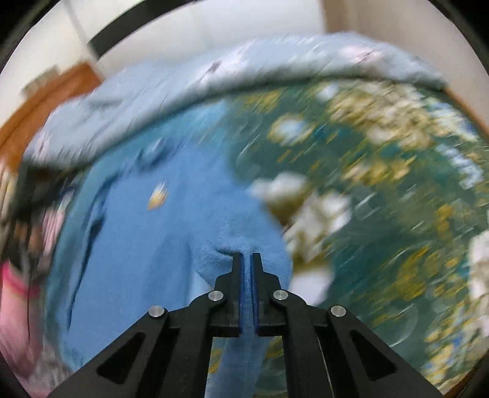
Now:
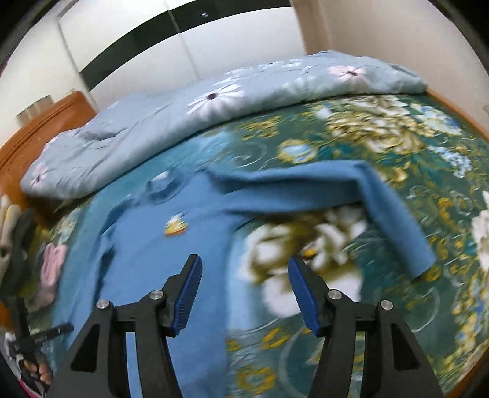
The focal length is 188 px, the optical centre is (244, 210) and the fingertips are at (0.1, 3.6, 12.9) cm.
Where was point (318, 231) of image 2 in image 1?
[296, 216]
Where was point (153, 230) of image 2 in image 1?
[138, 201]
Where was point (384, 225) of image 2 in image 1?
[369, 223]
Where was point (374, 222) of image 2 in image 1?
[359, 217]
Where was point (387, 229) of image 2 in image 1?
[373, 228]
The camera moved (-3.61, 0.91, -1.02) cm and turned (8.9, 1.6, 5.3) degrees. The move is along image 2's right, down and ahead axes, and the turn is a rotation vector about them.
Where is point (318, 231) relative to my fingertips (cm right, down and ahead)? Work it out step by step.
In image 1: (296, 216)
Lens distortion: too large to triangulate
Depth ≈ 21.4 cm
Right of the camera ≈ 9.0 cm
Down from the camera ≈ 2.5 cm
Offset = (right, down, depth) − fingertips = (9.0, 2.5, 21.4) − (0.1, 3.6, 12.9) = (8.9, -1.1, 8.5) cm
Is that point where the fingertips would close? no
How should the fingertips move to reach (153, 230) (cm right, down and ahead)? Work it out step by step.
In image 1: (138, 201)
Lens distortion: too large to triangulate
Depth ≈ 30.7 cm
Right of the camera ≈ -16.2 cm
Down from the camera ≈ 3.5 cm
Offset = (right, down, depth) − fingertips = (-16.2, 3.5, 30.7) − (0.1, 3.6, 12.9) = (-16.3, -0.1, 17.8) cm
Is that point where the fingertips would close? no
